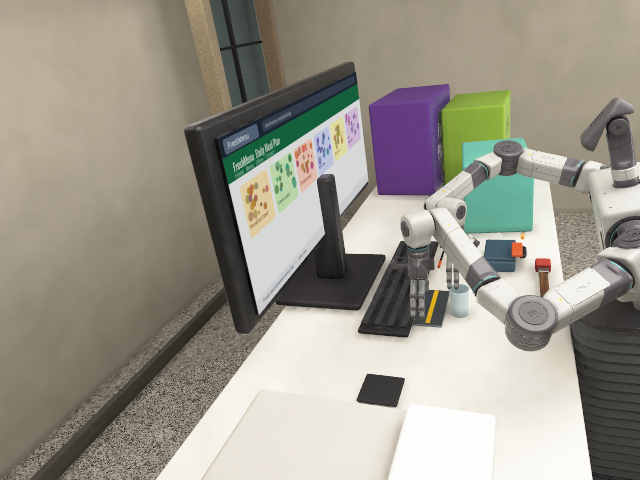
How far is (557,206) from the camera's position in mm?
4167

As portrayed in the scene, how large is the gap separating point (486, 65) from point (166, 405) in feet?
11.066

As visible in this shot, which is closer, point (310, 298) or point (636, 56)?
point (310, 298)

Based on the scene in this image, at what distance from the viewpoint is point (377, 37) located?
409.0cm

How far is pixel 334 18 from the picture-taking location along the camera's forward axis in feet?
13.595

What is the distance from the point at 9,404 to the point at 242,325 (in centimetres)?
168.8

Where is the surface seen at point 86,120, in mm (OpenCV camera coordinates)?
(-1330, -681, 2797)

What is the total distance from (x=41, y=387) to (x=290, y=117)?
6.571 ft

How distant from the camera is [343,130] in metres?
2.160

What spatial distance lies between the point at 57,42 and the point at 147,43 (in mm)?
725

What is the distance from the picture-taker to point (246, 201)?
55.02 inches

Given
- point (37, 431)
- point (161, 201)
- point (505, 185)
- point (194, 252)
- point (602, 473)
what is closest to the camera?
point (602, 473)

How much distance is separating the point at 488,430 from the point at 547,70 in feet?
12.222

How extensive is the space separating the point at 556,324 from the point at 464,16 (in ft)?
11.072

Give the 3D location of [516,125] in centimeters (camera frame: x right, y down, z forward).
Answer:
(160.4, -93.5, 400.8)

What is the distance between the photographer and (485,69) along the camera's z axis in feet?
12.832

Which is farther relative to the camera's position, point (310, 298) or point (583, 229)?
point (583, 229)

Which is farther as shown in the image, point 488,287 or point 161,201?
point 161,201

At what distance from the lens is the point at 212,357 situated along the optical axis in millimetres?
3017

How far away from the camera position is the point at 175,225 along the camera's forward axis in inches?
139.14

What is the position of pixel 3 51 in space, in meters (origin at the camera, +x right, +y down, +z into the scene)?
(-1.510, -0.899, 2.343)

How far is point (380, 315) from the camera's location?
5.751ft

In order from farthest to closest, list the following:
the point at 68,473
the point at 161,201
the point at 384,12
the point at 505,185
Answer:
the point at 384,12 → the point at 161,201 → the point at 68,473 → the point at 505,185
